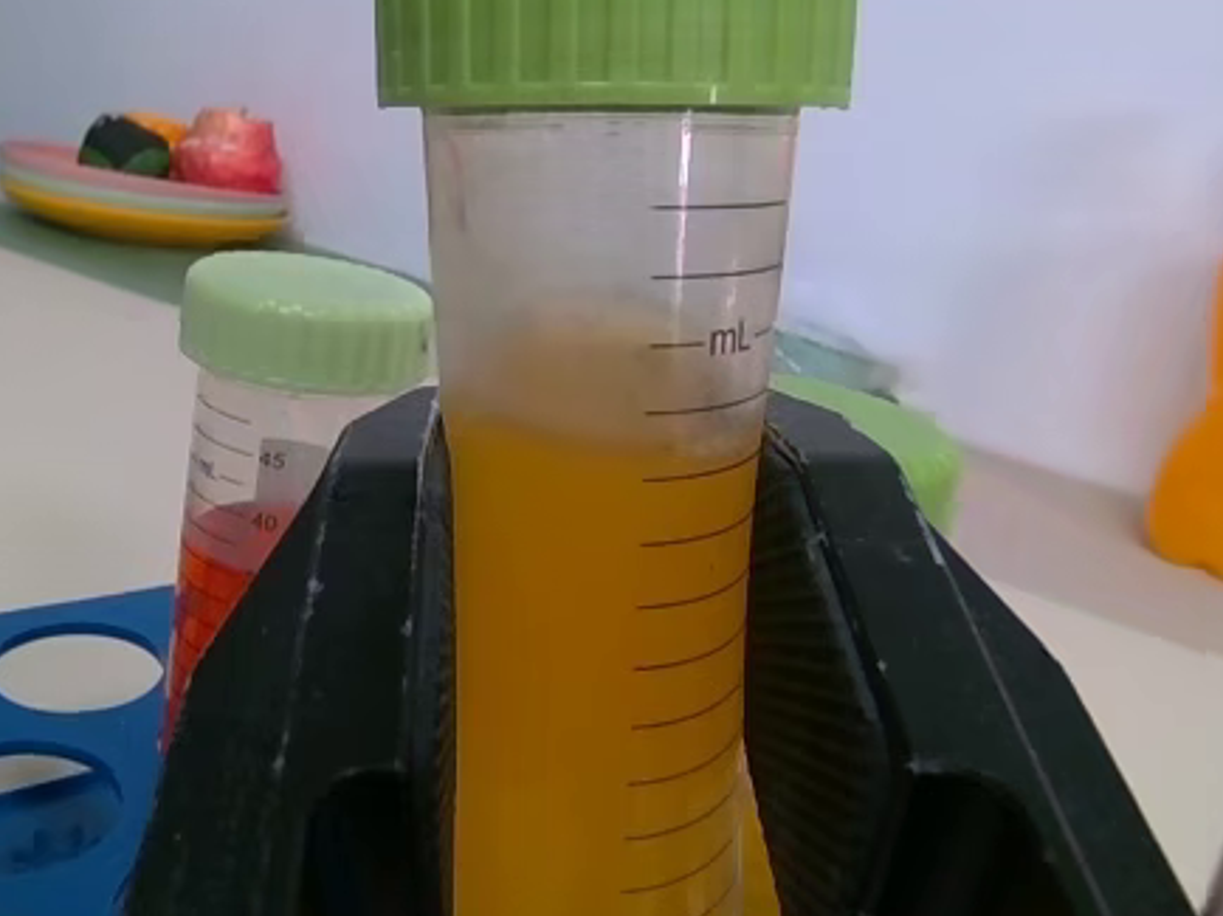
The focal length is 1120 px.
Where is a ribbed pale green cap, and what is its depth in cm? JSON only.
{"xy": [587, 1], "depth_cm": 6.7}
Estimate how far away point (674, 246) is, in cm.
7.3
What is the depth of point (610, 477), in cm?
7.5
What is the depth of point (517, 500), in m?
0.08
